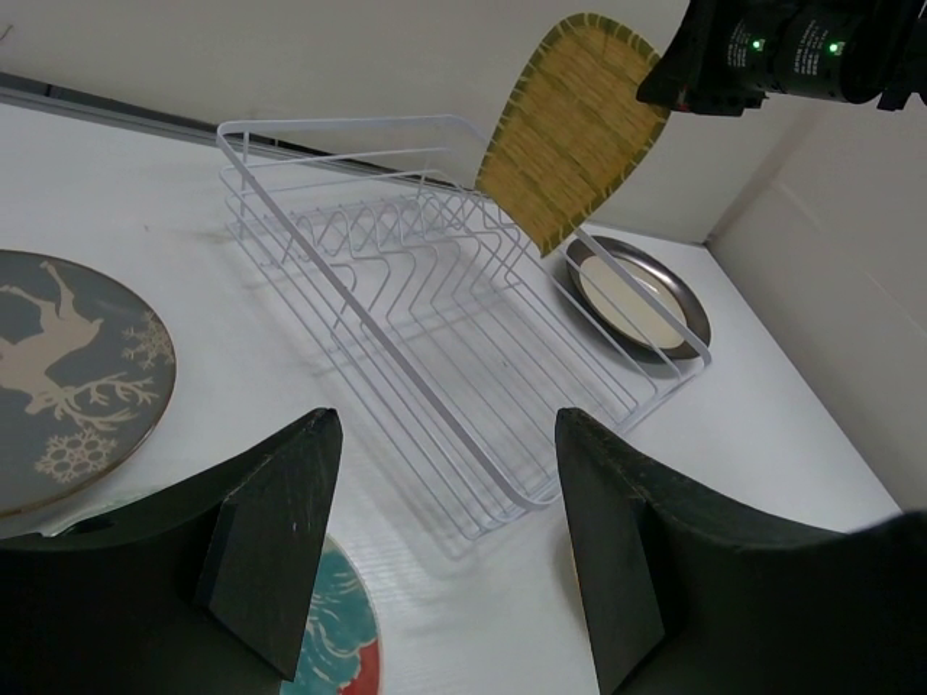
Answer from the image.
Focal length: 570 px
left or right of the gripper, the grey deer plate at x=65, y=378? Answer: From what I can see, left.
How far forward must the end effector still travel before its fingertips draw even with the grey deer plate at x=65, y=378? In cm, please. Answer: Something like 14.6 centimetres.
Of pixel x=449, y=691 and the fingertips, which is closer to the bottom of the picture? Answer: Pixel x=449, y=691 is nearer the bottom of the picture than the fingertips.
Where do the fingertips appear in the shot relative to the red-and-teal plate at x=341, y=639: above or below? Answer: In the shot, the fingertips are above the red-and-teal plate at x=341, y=639.
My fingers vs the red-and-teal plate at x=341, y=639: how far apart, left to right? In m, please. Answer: Looks like 0.072 metres left.
